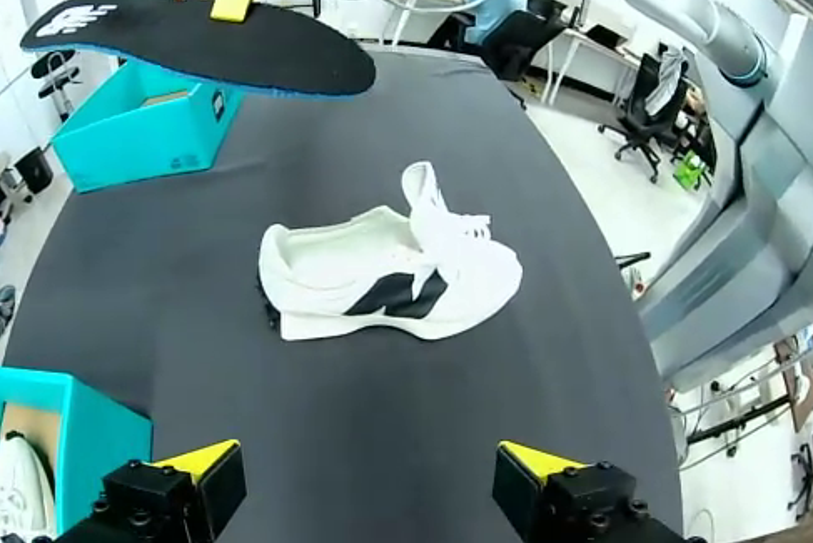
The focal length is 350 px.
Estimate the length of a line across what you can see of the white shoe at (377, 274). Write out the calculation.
Physical size ≈ 24.0 cm
Endpoints: (279, 317), (487, 226)
Apparent size = √((487 - 279)² + (317 - 226)²) = 227 px
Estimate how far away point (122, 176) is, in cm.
46.8
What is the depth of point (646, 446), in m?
0.332
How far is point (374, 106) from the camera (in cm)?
62.8
